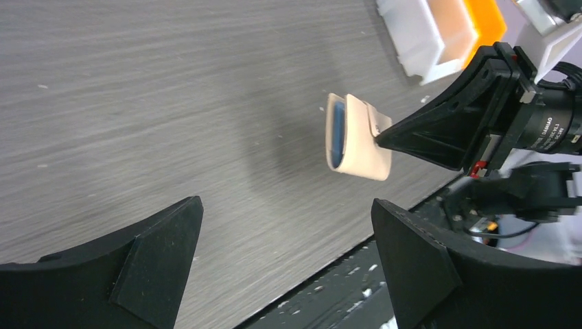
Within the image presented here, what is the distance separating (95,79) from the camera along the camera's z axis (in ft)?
0.939

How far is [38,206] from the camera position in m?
0.249

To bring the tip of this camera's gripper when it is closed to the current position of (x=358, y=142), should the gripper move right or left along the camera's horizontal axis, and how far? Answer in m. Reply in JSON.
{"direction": "right", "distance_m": 0.068}

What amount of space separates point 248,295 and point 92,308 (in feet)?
0.906

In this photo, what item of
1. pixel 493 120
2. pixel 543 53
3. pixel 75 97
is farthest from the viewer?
pixel 75 97

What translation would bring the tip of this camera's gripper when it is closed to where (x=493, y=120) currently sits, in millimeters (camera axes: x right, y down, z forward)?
(164, -54, 84)

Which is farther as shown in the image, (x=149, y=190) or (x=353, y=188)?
(x=353, y=188)

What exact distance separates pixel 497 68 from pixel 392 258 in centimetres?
18.7

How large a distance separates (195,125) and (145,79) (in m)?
0.067

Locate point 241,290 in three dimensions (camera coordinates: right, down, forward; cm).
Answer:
(-5.3, 13.5, 31.9)

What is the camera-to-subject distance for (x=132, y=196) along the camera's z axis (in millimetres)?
284

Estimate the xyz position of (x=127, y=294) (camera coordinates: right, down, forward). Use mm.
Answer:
(-45, 36, 81)

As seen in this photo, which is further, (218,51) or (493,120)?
(218,51)

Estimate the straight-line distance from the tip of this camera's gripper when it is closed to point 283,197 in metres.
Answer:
0.212

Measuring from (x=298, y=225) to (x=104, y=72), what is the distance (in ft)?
0.870

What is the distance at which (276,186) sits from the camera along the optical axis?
35.9 centimetres

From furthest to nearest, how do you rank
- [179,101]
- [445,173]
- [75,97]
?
[445,173], [179,101], [75,97]

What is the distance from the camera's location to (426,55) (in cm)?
47.1

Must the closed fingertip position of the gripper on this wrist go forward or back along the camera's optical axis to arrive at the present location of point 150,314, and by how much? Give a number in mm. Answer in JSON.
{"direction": "back", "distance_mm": 55}

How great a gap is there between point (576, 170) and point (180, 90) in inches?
20.90

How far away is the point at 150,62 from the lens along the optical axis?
0.314 m

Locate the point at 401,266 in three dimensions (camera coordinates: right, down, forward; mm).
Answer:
(41, 37, 108)

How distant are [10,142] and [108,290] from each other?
265 mm

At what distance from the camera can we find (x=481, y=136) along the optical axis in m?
0.245

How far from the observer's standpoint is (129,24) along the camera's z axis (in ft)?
1.016

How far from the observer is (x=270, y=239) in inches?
13.53
